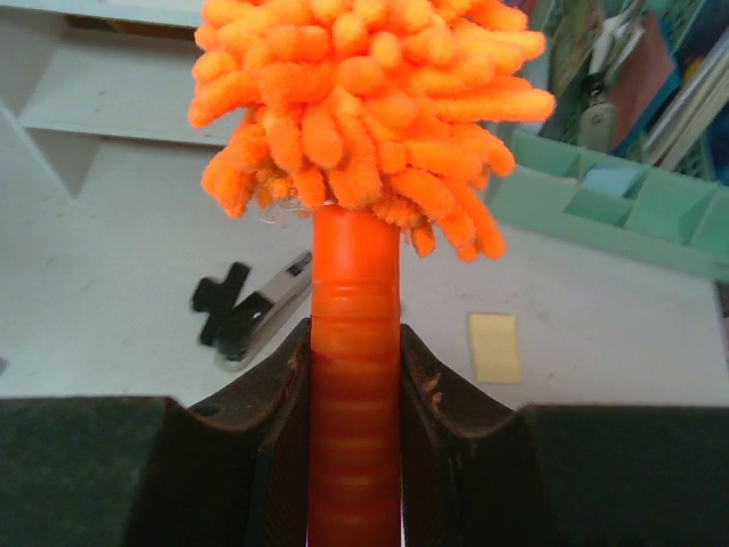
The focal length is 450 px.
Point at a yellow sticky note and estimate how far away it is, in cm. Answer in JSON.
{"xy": [492, 331], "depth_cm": 50.0}
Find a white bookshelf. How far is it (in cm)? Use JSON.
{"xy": [82, 88], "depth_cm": 46.4}
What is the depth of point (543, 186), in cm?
51.2
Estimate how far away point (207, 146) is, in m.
0.603
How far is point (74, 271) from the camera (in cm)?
49.7
